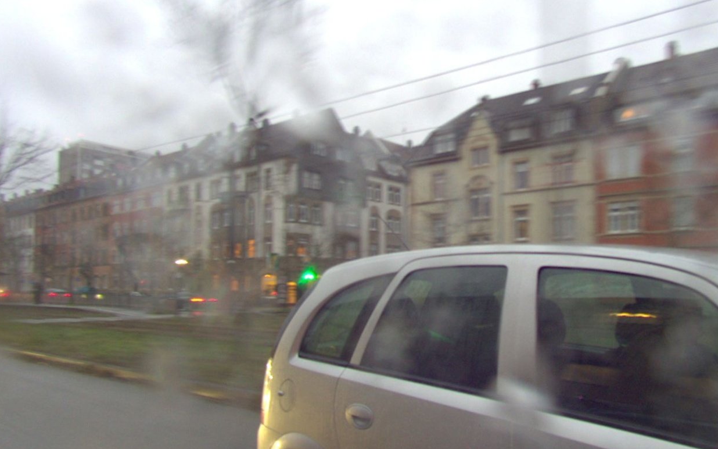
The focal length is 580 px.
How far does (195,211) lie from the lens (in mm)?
73013

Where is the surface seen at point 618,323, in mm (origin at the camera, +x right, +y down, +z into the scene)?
(846, 309, 1789)

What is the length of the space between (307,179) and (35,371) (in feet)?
170

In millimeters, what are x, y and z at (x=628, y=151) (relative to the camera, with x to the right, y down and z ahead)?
(17419, -4611, 36161)

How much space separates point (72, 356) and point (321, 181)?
5273 centimetres

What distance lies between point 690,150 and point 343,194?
3754cm

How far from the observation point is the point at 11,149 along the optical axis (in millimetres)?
20261

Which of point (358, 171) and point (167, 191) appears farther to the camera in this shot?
point (167, 191)

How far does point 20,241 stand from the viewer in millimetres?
53425

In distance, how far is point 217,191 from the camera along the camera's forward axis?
2761 inches

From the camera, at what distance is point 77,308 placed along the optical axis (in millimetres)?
43414

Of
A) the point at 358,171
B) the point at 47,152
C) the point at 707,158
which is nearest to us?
the point at 47,152

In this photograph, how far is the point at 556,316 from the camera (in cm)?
187

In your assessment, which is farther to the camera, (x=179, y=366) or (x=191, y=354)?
(x=191, y=354)

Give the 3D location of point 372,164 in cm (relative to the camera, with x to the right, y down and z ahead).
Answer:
(187, -689, 7030)

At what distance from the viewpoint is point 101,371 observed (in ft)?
32.1

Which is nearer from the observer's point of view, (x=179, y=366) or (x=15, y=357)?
(x=179, y=366)

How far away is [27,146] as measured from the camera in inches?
744

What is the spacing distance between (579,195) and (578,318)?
128ft

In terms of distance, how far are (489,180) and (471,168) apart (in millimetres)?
1986

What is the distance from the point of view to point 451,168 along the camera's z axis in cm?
4603

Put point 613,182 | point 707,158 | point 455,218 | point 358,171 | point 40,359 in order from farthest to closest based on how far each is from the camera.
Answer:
point 358,171 → point 455,218 → point 613,182 → point 707,158 → point 40,359

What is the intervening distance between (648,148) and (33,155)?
3233 centimetres
